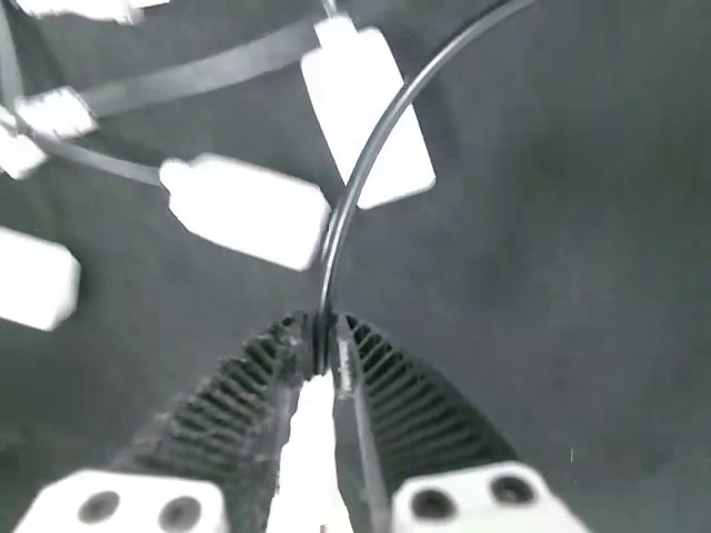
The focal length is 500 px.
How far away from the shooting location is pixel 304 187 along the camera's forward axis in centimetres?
18.7

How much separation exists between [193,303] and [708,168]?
21.7cm

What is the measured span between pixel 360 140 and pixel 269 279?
0.080m

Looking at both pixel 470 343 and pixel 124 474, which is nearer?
pixel 124 474

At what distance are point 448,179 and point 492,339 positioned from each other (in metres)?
0.081

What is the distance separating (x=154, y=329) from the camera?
0.237m

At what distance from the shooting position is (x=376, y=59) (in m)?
0.162

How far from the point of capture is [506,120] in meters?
0.186

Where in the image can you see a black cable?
(328, 279)

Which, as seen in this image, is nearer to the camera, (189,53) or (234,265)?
(189,53)

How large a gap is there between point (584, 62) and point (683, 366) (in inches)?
5.98

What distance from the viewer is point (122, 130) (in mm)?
194

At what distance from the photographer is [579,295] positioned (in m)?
0.219

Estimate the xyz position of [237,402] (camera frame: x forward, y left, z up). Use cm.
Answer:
(9.6, 2.1, -2.7)

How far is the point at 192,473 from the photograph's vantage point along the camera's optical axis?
82 millimetres

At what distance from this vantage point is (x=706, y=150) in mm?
188

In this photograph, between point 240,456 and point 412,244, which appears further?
point 412,244

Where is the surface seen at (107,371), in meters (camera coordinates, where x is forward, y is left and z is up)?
(0.251, 0.120, -0.056)
